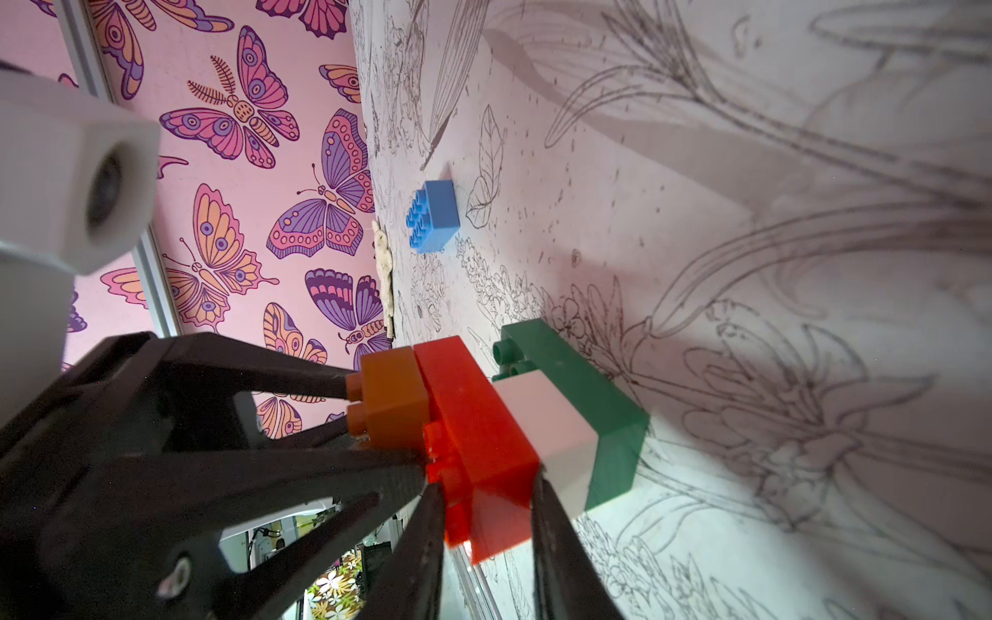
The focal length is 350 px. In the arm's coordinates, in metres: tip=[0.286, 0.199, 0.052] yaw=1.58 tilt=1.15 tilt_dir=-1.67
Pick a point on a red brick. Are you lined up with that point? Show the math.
Red brick: at (474, 423)
Spot straight below the gripper: (490, 502)
Offset right in the image ≈ -0.012 m
Offset up in the image ≈ 0.016 m
Image right, in the arm's axes = (cos(yaw), sin(yaw)) = (cos(1.58), sin(1.58)) = (-0.009, 1.000)
Image up, in the arm's axes = (-sin(yaw), cos(yaw)) = (-1.000, -0.009)
Move = offset right × image right + offset up × image up = -0.012 × (-0.009, 1.000) + 0.016 × (-1.000, -0.009) = (-0.016, -0.012) m
New position = tip + move = (0.286, 0.199) + (-0.016, -0.012) = (0.270, 0.187) m
Length of the move = √((-0.016)² + (-0.012)²) = 0.02000 m
Lined up (within 0.02 m)? 0.02000 ≥ 0.02, so no
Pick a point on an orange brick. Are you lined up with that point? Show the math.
Orange brick: at (396, 401)
Spot straight below the gripper: (490, 502)
Offset right in the image ≈ -0.030 m
Offset up in the image ≈ 0.016 m
Image right, in the arm's axes = (cos(yaw), sin(yaw)) = (cos(1.58), sin(1.58)) = (-0.009, 1.000)
Image up, in the arm's axes = (-sin(yaw), cos(yaw)) = (-1.000, -0.009)
Move = offset right × image right + offset up × image up = -0.030 × (-0.009, 1.000) + 0.016 × (-1.000, -0.009) = (-0.016, -0.030) m
New position = tip + move = (0.286, 0.199) + (-0.016, -0.030) = (0.270, 0.169) m
Length of the move = √((-0.016)² + (-0.030)²) = 0.034 m
Lined up (within 0.02 m)? 0.034 ≥ 0.02, so no
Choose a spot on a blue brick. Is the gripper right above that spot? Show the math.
Blue brick: at (434, 213)
Spot straight below the gripper: (490, 502)
Offset right in the image ≈ -0.164 m
Offset up in the image ≈ 0.051 m
Image right, in the arm's axes = (cos(yaw), sin(yaw)) = (cos(1.58), sin(1.58)) = (-0.009, 1.000)
Image up, in the arm's axes = (-sin(yaw), cos(yaw)) = (-1.000, -0.009)
Move = offset right × image right + offset up × image up = -0.164 × (-0.009, 1.000) + 0.051 × (-1.000, -0.009) = (-0.050, -0.164) m
New position = tip + move = (0.286, 0.199) + (-0.050, -0.164) = (0.236, 0.035) m
Length of the move = √((-0.050)² + (-0.164)²) = 0.171 m
Lined up (within 0.02 m)? 0.171 ≥ 0.02, so no
